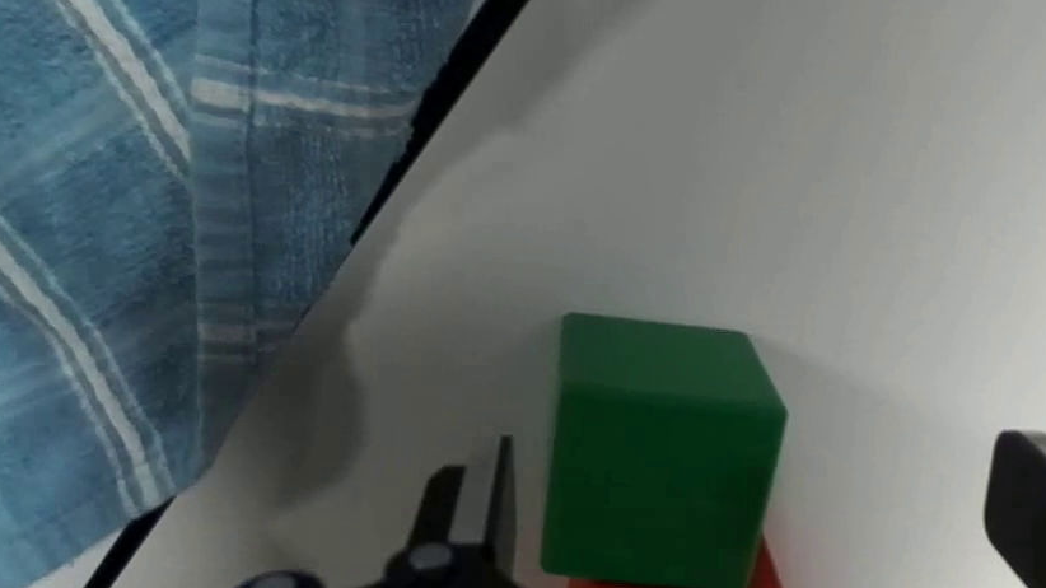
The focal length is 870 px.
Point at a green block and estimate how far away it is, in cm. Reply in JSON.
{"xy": [671, 414], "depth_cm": 18.6}
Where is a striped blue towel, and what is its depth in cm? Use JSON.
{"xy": [94, 83], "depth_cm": 20.6}
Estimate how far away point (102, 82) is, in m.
0.206
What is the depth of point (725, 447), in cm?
18.9
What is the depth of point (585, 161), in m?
0.216
